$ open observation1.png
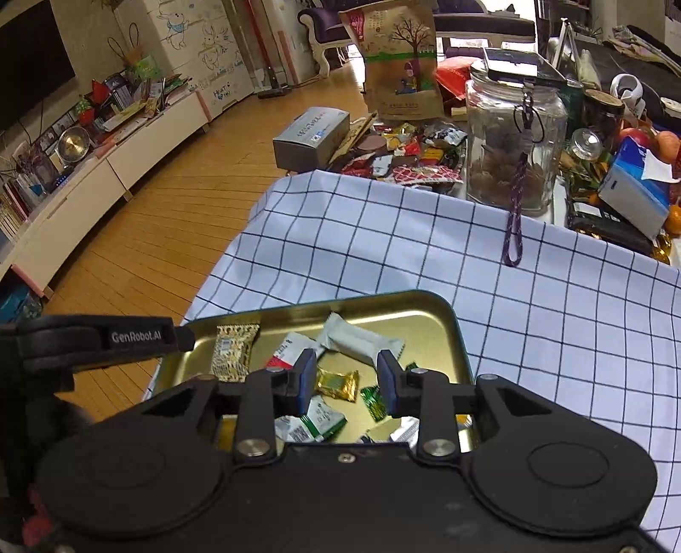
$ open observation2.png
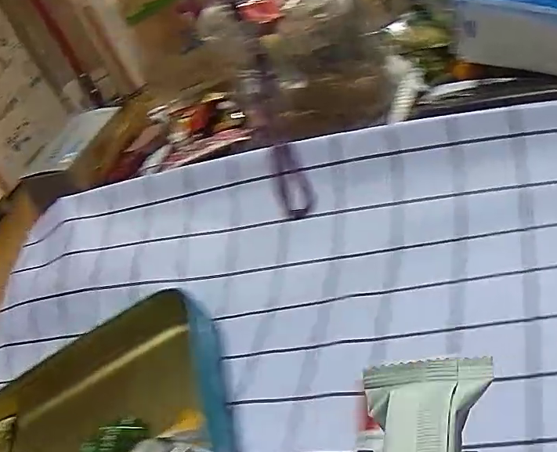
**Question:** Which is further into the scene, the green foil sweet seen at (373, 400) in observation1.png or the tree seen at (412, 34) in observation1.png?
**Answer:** The tree

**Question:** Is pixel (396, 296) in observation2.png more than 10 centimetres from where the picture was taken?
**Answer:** Yes

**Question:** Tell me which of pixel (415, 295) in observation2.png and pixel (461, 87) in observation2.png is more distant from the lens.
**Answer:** Pixel (461, 87) in observation2.png

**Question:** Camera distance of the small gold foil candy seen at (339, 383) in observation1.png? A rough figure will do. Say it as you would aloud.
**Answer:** Twenty-seven centimetres

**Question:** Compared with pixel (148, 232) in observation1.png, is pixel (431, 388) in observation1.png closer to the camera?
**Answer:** Yes

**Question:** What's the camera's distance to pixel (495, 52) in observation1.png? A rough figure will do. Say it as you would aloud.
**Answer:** Twenty-eight centimetres

